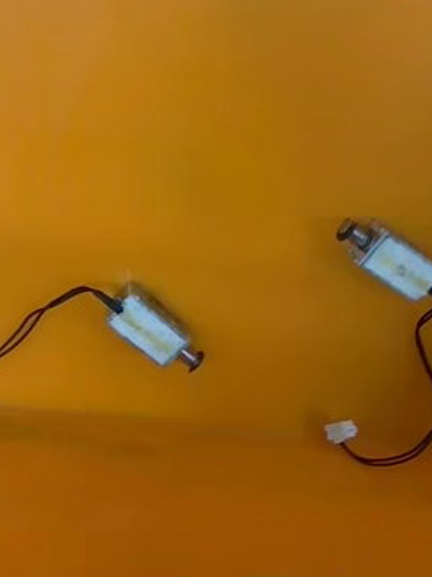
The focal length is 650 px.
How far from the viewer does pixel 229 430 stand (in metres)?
0.19

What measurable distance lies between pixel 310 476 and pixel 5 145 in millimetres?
122

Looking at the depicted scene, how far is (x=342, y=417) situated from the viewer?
195 millimetres

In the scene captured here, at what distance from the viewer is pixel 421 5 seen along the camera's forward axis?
15.0 cm

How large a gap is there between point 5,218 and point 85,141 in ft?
0.09

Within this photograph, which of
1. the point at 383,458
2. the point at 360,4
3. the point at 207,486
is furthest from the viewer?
the point at 383,458

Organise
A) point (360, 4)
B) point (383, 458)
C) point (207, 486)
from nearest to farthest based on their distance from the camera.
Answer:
point (360, 4), point (207, 486), point (383, 458)

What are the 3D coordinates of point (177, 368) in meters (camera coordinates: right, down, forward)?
(-0.011, 0.023, 0.182)

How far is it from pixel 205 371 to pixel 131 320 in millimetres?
31

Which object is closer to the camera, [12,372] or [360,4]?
[360,4]

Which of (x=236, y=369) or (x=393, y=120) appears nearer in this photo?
(x=393, y=120)

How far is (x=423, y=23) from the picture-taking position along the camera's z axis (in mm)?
152

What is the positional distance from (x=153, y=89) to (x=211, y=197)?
30 millimetres

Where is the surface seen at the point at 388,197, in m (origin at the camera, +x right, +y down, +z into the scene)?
(0.043, -0.023, 0.169)

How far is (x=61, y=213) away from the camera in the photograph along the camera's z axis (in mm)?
160

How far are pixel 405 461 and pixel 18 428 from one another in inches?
4.54

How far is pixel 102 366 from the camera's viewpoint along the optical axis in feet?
0.59

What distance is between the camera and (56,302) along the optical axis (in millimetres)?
170

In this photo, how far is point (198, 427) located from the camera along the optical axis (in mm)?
191

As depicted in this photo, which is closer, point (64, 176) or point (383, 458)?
point (64, 176)

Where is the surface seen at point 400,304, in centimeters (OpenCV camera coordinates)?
(5.0, 0.4, 18.2)

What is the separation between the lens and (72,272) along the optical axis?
0.17m
